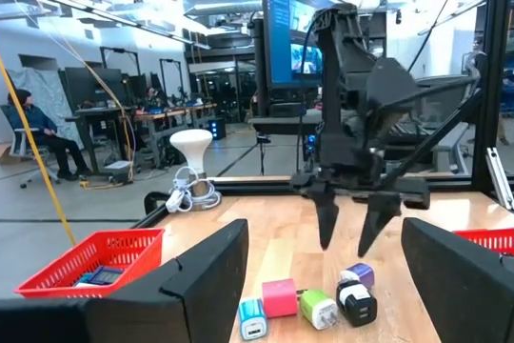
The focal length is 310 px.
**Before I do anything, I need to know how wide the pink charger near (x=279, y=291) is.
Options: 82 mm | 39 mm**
39 mm

